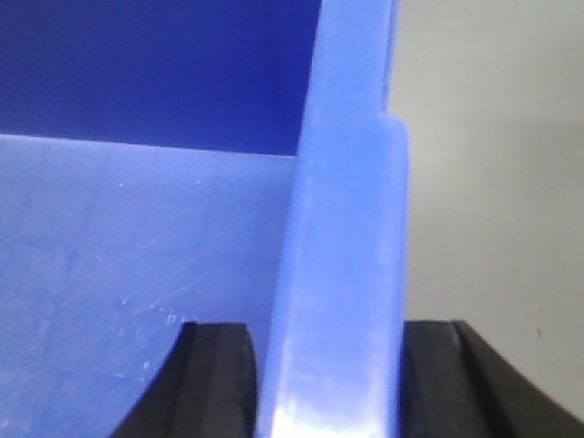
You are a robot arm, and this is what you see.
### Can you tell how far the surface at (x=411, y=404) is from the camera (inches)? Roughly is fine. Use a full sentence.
The camera sees the surface at (x=411, y=404) at a depth of 4 inches.

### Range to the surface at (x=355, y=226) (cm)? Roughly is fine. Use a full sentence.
From where the picture was taken, the surface at (x=355, y=226) is about 11 centimetres away.

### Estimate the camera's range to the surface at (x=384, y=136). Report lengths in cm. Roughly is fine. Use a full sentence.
The surface at (x=384, y=136) lies at roughly 12 centimetres from the camera.

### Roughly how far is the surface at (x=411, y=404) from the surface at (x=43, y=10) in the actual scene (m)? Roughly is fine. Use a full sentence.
As the crow flies, the surface at (x=411, y=404) to the surface at (x=43, y=10) is 0.22 metres.

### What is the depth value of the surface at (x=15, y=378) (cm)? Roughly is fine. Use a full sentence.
The z-distance from the camera to the surface at (x=15, y=378) is 28 centimetres.

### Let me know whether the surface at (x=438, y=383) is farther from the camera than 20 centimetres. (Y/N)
N

